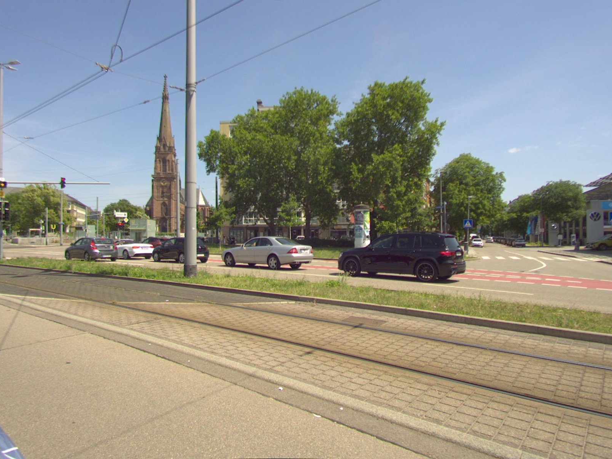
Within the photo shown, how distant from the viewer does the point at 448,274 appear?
1250 cm

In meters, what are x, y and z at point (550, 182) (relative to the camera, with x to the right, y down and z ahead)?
(42.17, -7.89, 68.94)

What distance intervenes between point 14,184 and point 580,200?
75520 mm

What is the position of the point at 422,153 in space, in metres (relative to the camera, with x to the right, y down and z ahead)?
(12.69, -8.05, 42.73)

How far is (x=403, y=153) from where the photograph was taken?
138 feet

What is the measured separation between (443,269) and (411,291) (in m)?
2.84

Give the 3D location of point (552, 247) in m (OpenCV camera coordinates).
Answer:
(44.62, 3.12, 72.67)

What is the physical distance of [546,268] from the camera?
21.2 metres

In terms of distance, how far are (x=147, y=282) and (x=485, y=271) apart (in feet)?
50.9

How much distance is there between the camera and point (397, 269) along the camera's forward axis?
13463 mm

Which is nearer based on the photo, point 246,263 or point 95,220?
point 246,263

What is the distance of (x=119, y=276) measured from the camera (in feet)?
41.8

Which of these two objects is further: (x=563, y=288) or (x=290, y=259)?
(x=290, y=259)

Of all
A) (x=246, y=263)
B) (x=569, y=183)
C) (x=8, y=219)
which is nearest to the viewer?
(x=246, y=263)

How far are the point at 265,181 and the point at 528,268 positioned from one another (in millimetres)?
29594

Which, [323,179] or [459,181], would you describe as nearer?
[323,179]

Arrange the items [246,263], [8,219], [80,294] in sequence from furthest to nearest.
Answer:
[8,219]
[246,263]
[80,294]

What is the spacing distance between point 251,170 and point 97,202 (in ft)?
129

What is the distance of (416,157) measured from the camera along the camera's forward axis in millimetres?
42277

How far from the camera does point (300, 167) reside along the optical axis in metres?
45.8

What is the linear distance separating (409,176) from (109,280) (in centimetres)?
3585

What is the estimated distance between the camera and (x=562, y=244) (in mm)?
67990

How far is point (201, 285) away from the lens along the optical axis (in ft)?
34.8
